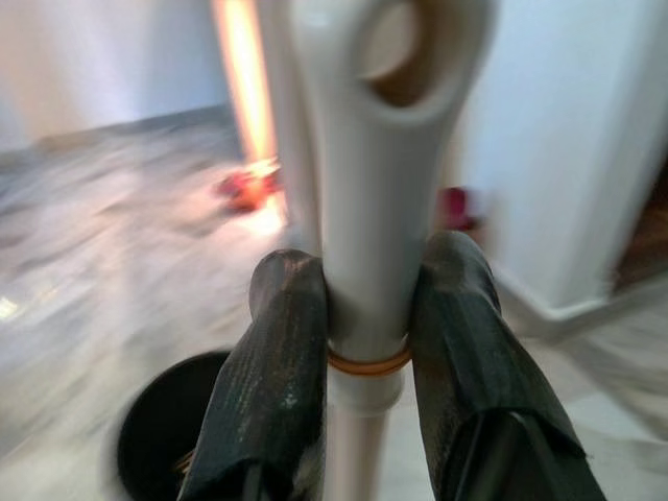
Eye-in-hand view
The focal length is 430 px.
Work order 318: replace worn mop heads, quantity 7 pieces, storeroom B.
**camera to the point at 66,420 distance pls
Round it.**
I'd estimate 95 cm.

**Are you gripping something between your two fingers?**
Yes, a pale pole-like object is held between my two fingers.

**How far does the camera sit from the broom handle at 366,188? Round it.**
It's roughly 7 cm from the lens.

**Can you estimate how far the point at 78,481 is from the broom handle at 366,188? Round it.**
Best guess: 102 cm.

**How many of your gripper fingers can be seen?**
Two fingers

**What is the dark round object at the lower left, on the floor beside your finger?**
A black, round, open container

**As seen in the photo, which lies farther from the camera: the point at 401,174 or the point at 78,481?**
The point at 78,481 is further away.

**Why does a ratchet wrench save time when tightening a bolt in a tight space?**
It turns the bolt in one direction and swings back freely, so you don't have to lift it off and reposition it.

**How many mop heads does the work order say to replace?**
The work order says to replace 7 mop heads.

